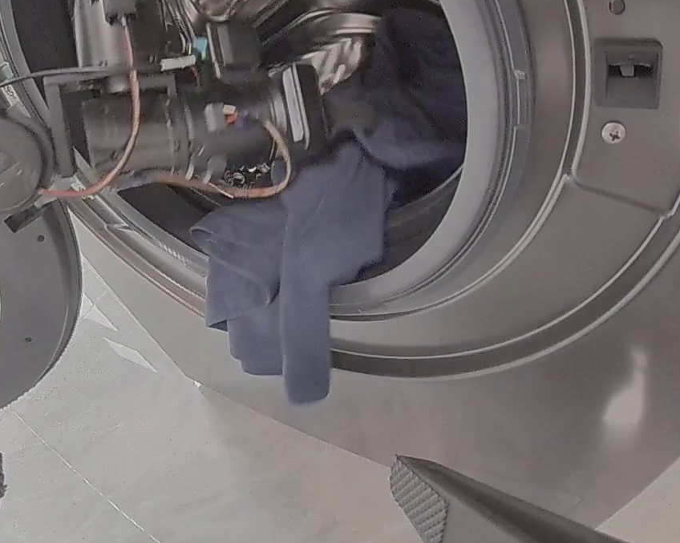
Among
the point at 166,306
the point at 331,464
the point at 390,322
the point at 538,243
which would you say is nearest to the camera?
the point at 538,243

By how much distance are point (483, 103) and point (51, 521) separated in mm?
773

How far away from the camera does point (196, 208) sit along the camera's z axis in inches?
13.87

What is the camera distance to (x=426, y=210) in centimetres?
27.2

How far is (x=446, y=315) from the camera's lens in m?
0.25

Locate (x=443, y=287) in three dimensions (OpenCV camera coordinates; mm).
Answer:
(57, 9, 236)

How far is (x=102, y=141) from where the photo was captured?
188 millimetres

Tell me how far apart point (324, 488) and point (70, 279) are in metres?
0.40

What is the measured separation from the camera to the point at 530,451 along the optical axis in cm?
32.0

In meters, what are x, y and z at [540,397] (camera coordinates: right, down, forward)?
(0.129, 0.078, 0.263)

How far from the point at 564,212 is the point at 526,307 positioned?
0.213 ft

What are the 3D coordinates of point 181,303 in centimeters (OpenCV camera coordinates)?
(-16.1, 3.5, 40.9)

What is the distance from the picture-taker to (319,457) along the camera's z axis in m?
0.54

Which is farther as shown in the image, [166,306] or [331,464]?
[331,464]

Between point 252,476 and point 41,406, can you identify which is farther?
point 41,406

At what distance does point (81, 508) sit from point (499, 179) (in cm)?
70.8

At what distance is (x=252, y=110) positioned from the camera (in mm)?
233

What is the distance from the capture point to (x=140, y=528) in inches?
19.46

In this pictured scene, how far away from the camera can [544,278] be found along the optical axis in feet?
0.66

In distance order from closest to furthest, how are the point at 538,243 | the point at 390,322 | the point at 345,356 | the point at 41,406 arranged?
1. the point at 538,243
2. the point at 390,322
3. the point at 345,356
4. the point at 41,406

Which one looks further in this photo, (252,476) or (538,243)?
(252,476)

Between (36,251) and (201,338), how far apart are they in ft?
0.72

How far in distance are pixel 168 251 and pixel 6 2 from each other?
9.38 inches
